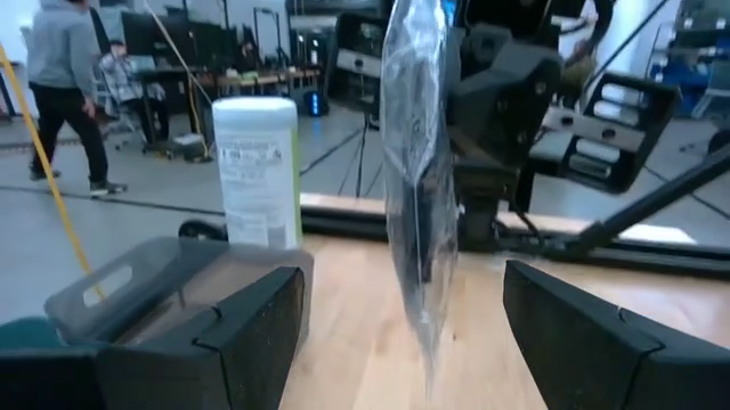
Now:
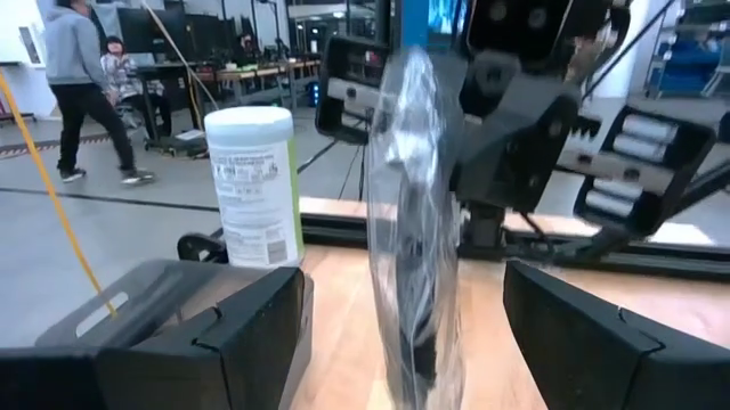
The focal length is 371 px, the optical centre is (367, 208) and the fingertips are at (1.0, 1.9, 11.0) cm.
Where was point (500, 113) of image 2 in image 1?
[492, 70]
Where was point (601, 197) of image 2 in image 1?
[584, 160]
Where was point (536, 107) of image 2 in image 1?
[523, 68]
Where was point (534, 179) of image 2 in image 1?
[522, 135]
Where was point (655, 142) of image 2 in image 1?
[629, 108]
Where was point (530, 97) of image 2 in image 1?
[519, 59]
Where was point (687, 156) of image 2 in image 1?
[655, 119]
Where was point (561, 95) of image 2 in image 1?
[546, 57]
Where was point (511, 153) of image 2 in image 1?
[502, 112]
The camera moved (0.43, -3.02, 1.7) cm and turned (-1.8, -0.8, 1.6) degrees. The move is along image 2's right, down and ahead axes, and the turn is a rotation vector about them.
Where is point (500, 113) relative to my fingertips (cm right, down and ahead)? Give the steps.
Match in image 1: (492, 70)
Lens distortion: small
With the camera's turn undone = (492, 70) rotated by (1.8, 0.8, -1.6) degrees = (495, 52)
Parallax in y = 52 - 113 = -61 px
Pixels from centre = 52 - 208 = -156 px
Depth = (focal length × move down - pixels from centre × move ahead) / parallax = (371 × (-3.02) - (-156) × 1.7) / (-61) = (-1120.42 - (-265.2)) / (-61) = -855.22 / (-61) = 14.0 cm
Right of the camera = (x - centre x) × depth / focal length = (500 - 367) × 14.0 / 371 = 5.0 cm
Down from the camera = (y - centre y) × depth / focal length = (113 - 208) × 14.0 / 371 = -3.6 cm
From the fingertips = (right, down, depth) - fingertips = (5.0, -3.6, 14.0) - (1.0, 1.9, 11.0) = (4.0, -5.5, 3.0) cm
Between the fingers? no
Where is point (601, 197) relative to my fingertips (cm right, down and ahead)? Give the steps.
Match in image 1: (584, 160)
Lens distortion: small
With the camera's turn undone = (584, 160) rotated by (1.8, 0.8, -1.6) degrees = (590, 141)
Parallax in y = 141 - 197 = -56 px
Pixels from centre = 141 - 208 = -67 px
Depth = (focal length × move down - pixels from centre × move ahead) / parallax = (371 × (-3.02) - (-67) × 1.7) / (-56) = (-1120.42 - (-113.9)) / (-56) = -1006.52 / (-56) = 18.0 cm
Right of the camera ≈ 11.5 cm
Down from the camera ≈ -0.6 cm
From the fingertips = (right, down, depth) - fingertips = (11.5, -0.6, 18.0) - (1.0, 1.9, 11.0) = (10.5, -2.5, 7.0) cm
Between the fingers? no
